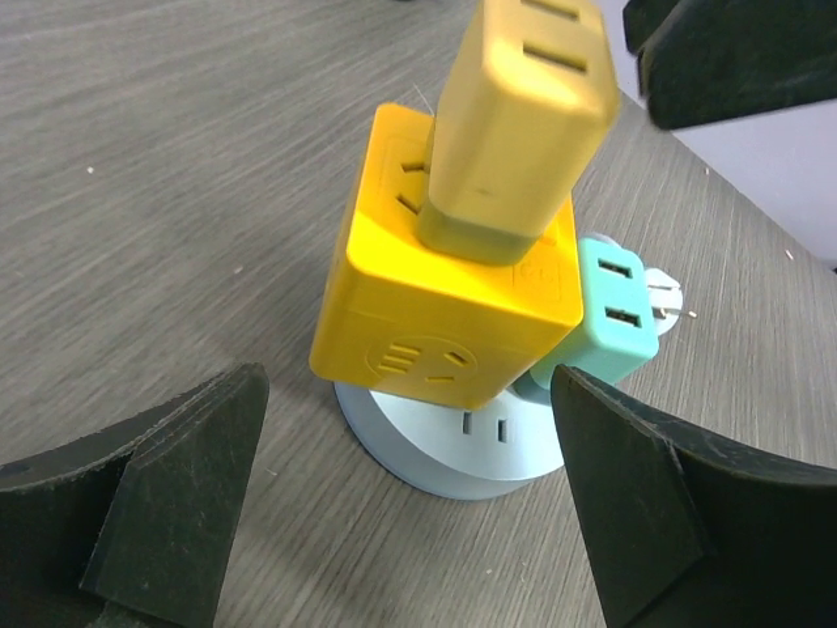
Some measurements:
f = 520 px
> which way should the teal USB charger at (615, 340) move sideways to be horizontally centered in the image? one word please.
Left
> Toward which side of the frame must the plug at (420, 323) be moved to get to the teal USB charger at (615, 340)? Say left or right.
Right
